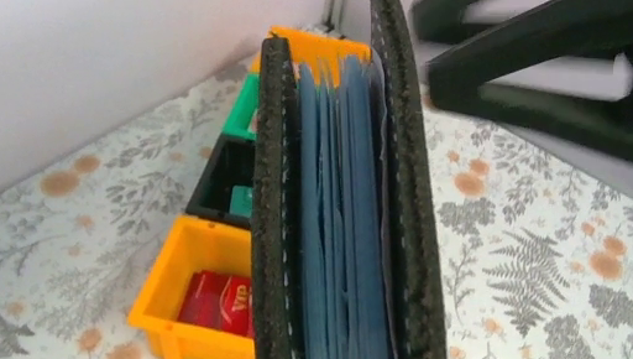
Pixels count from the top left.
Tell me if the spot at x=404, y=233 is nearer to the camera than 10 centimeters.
yes
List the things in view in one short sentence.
In view are a dark stitched item with bluish sheets inside, orange, green and black bins, red packets, a patterned surface with leaves and flowers, a pale wall and blurry black gripper parts.
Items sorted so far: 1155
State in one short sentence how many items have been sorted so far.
So far, 1155 items have been sorted.
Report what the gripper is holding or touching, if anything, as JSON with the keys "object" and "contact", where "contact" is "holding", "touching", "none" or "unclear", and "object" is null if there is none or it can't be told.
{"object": null, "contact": "unclear"}
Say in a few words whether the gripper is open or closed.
Can't tell from this view
